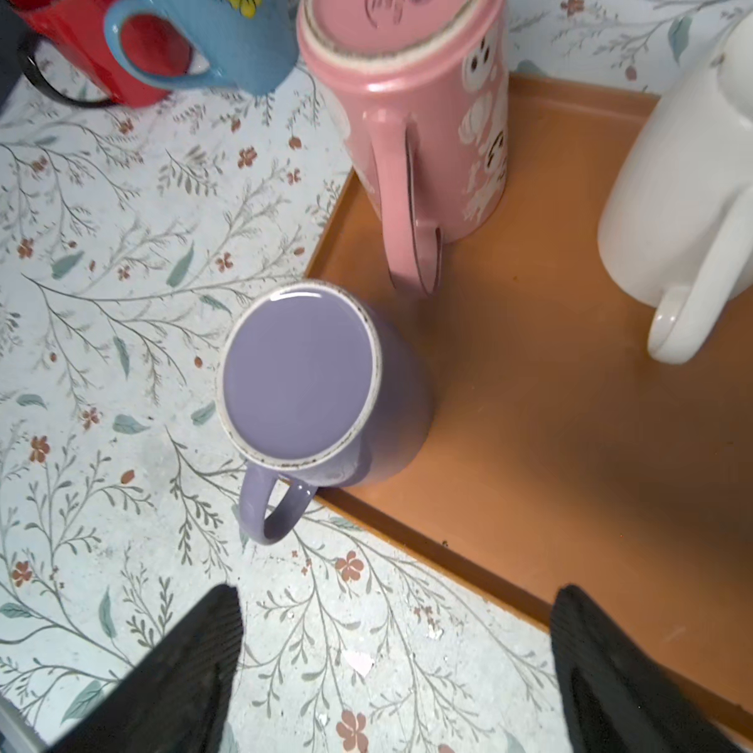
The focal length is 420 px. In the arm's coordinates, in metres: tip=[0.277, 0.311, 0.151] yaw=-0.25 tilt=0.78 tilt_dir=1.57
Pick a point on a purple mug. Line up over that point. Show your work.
Purple mug: pixel (300, 378)
Going straight down, the gripper lands at: (460, 550)
Offset right in the image ≈ -0.054 m
Offset up in the image ≈ 0.067 m
Image right, in the arm's axes = (cos(yaw), sin(yaw)) = (cos(-0.25), sin(-0.25)) = (0.969, -0.247)
Image up, in the arm's axes = (-sin(yaw), cos(yaw)) = (0.247, 0.969)
Move = offset right × image right + offset up × image up = -0.054 × (0.969, -0.247) + 0.067 × (0.247, 0.969) = (-0.036, 0.078) m
Target = tip + move = (0.277, 0.311) + (-0.036, 0.078) = (0.241, 0.389) m
Distance to move = √((-0.036)² + 0.078²) = 0.086 m
Lined up before moving (within 0.02 m)? 0.086 ≥ 0.02, so no
